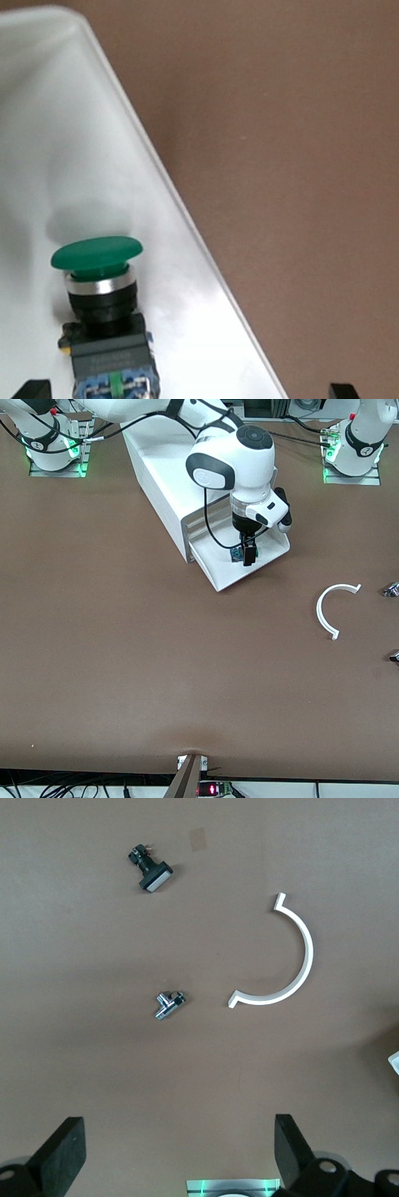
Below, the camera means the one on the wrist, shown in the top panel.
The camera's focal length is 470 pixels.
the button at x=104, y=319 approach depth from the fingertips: 6.4cm
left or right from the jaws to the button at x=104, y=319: Left
